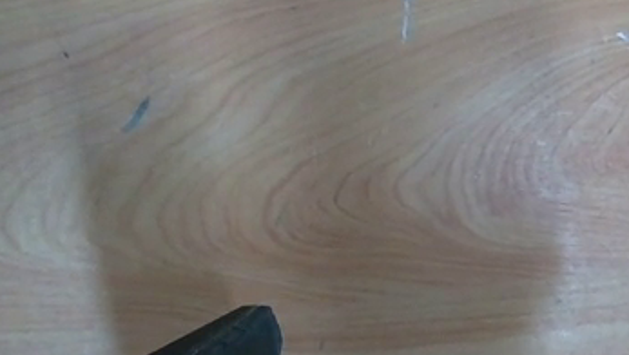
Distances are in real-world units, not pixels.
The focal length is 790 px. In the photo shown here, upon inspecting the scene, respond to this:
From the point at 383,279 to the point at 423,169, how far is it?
2.8 cm

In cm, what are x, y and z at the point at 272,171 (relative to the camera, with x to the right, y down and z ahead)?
(-0.8, -0.1, 18.4)

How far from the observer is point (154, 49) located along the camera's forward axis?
0.182 m

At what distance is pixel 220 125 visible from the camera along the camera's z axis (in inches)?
7.20

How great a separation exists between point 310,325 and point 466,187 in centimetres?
4.9

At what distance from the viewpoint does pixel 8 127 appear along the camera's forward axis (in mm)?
182

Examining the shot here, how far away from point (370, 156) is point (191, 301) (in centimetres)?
5.2

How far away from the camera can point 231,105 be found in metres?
0.183

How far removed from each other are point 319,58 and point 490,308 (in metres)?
0.072

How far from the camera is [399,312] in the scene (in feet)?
0.613

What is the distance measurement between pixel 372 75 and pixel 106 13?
5.7 centimetres

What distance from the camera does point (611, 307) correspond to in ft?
0.618

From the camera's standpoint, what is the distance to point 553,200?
0.186 m

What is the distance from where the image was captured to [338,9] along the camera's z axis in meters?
0.182

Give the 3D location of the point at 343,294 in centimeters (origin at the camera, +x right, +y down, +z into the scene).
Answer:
(0.7, 2.7, 18.6)

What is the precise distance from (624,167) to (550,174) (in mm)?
20

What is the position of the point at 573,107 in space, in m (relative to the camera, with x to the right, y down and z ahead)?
(0.063, -0.018, 0.185)

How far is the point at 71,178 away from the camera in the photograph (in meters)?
0.183
